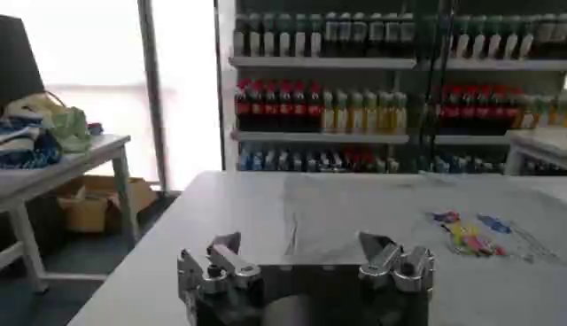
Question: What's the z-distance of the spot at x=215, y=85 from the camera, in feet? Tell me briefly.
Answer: The range from the camera to the spot at x=215, y=85 is 6.6 feet.

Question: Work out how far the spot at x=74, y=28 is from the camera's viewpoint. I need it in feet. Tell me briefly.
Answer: The z-distance from the camera to the spot at x=74, y=28 is 6.4 feet.

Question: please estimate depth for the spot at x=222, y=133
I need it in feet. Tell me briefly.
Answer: The camera is separated from the spot at x=222, y=133 by 4.5 feet.

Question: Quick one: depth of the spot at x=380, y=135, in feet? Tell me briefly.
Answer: The estimated depth of the spot at x=380, y=135 from the camera is 4.7 feet.

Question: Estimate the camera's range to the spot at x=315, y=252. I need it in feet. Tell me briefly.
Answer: In camera coordinates, the spot at x=315, y=252 has a depth of 1.4 feet.

